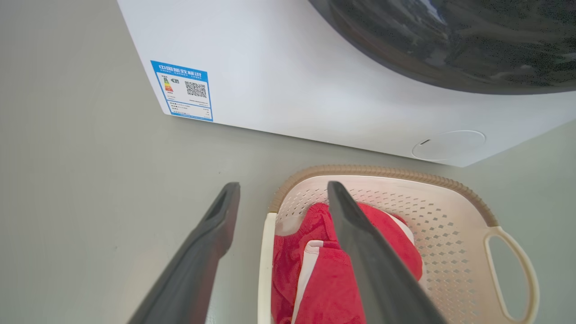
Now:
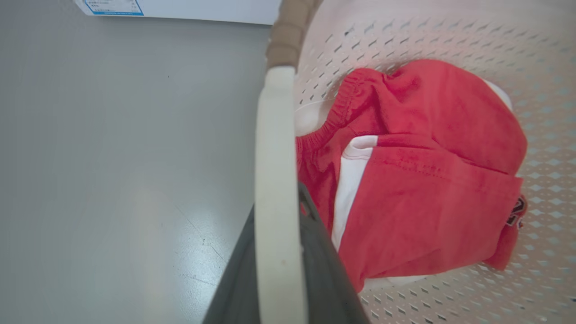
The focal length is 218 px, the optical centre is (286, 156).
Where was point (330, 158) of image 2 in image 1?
moved
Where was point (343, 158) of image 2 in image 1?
moved
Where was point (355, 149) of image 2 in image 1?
moved
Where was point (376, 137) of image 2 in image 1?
moved
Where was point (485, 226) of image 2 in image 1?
out of view
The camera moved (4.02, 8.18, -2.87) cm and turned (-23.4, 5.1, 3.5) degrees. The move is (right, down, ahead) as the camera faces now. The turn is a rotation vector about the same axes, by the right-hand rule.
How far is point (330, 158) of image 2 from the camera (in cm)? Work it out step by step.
Same point in image 1: it moved, so can't triangulate
Depth by eye ≈ 15.1 cm
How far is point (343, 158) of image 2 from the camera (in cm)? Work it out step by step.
Same point in image 1: it moved, so can't triangulate
Depth by eye ≈ 14.8 cm
